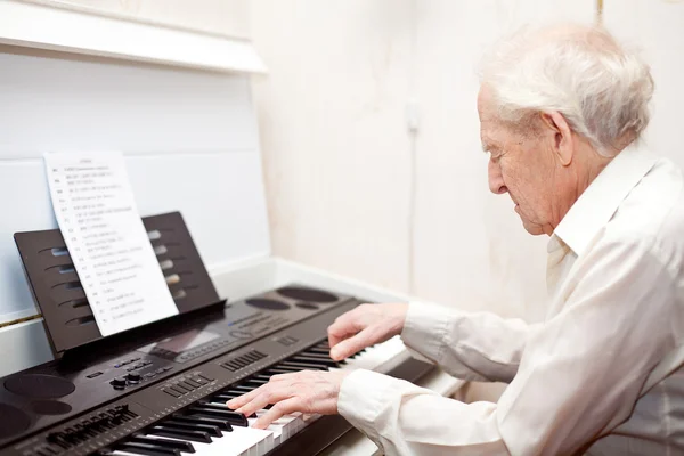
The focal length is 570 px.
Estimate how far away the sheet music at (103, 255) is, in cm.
113.7
